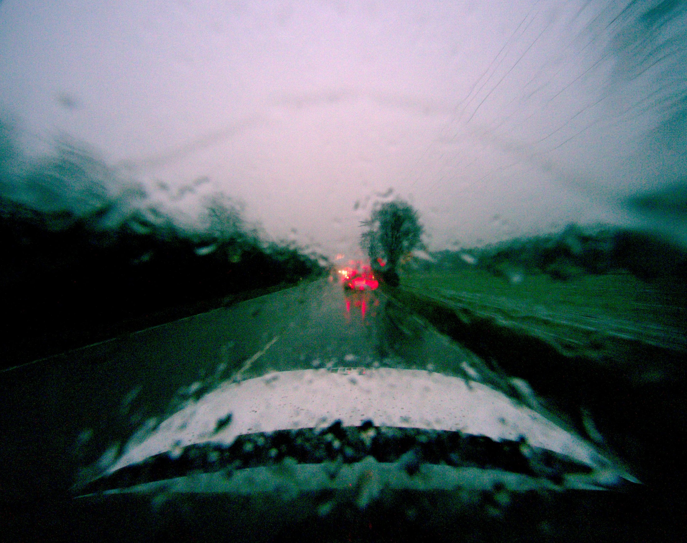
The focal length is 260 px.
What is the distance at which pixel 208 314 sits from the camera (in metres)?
9.71

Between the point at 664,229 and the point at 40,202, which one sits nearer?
the point at 664,229

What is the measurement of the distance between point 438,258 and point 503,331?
9.21m

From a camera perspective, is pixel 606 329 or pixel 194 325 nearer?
pixel 606 329

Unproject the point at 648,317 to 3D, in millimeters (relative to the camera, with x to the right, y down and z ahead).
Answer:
(4632, 721, 3972)

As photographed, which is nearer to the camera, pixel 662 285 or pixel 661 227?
pixel 661 227

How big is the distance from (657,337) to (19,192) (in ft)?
55.4

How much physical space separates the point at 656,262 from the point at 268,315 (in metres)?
9.24

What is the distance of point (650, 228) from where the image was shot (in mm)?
3486

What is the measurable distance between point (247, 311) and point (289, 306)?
1817 millimetres

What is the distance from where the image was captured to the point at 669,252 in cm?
356

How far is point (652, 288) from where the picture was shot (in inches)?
149

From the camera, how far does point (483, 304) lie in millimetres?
20996

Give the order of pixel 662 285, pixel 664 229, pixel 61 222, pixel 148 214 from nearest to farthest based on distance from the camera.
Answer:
pixel 662 285, pixel 664 229, pixel 61 222, pixel 148 214

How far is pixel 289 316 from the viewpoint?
887 centimetres

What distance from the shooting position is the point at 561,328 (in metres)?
12.4

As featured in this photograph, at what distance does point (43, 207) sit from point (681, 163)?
50.8 feet

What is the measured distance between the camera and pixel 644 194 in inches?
168

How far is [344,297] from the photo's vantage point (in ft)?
60.1

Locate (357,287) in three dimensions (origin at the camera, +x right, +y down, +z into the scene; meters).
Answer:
(0.63, 1.21, 18.38)

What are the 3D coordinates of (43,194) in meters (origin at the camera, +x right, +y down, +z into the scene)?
(-10.49, -2.57, 8.83)

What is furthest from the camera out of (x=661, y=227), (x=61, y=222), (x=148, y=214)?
(x=148, y=214)

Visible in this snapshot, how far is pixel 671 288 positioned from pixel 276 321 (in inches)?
322
